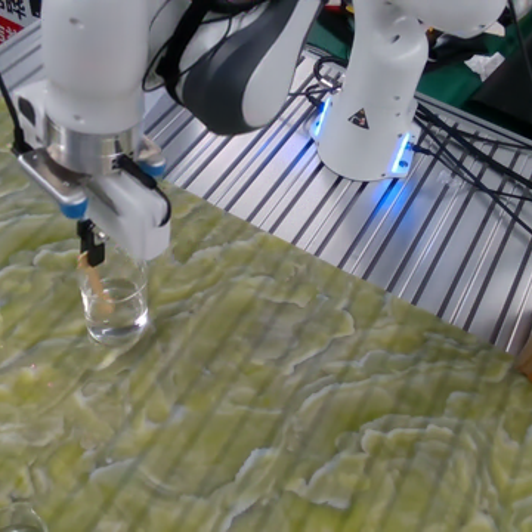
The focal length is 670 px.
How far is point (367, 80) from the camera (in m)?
0.992
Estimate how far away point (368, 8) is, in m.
0.925
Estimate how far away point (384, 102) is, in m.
1.010
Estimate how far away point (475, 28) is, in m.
0.852
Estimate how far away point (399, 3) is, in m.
0.896
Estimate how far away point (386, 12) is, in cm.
93.4
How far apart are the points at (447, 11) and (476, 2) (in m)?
0.037
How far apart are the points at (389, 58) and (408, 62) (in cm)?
3.0
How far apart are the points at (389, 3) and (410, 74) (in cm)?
10.6
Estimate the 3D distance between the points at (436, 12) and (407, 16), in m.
0.118
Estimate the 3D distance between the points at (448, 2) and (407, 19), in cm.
13.3
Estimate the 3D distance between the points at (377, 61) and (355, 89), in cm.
6.8
